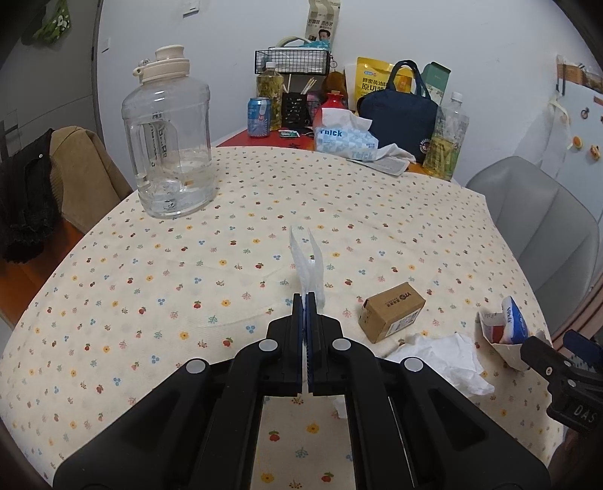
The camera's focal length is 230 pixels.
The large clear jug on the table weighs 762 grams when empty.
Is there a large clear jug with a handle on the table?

Yes, there is.

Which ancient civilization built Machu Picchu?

Machu Picchu was built by the Inca civilization.

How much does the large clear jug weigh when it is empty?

762 grams

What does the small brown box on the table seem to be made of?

Cardboard

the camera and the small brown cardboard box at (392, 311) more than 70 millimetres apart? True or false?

true

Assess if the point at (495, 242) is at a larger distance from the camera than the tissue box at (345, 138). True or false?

false

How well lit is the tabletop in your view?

The tabletop is evenly lit and easy to see.

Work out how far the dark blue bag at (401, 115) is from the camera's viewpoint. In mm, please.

494 millimetres

